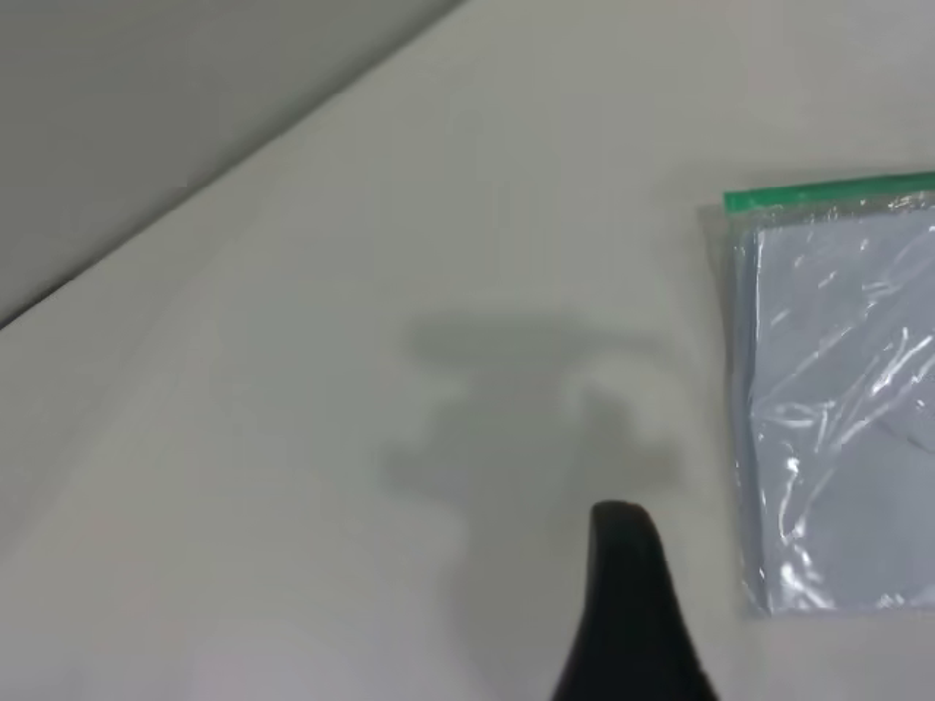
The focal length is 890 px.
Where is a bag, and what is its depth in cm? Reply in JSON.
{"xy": [848, 395], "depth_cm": 49.5}
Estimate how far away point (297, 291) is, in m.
0.532
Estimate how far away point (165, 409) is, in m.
0.536
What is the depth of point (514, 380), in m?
0.517
